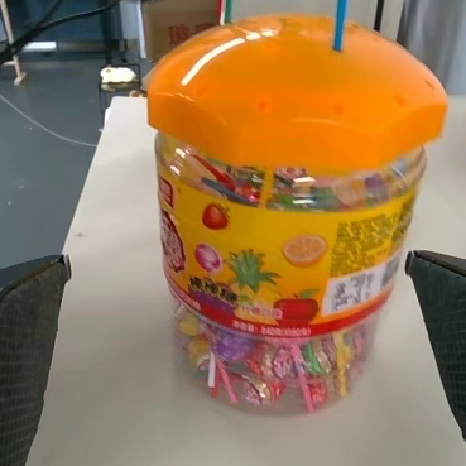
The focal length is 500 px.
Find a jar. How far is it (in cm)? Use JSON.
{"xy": [292, 155], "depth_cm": 18.8}
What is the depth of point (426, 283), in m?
0.10
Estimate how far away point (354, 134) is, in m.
0.18
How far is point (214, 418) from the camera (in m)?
0.28
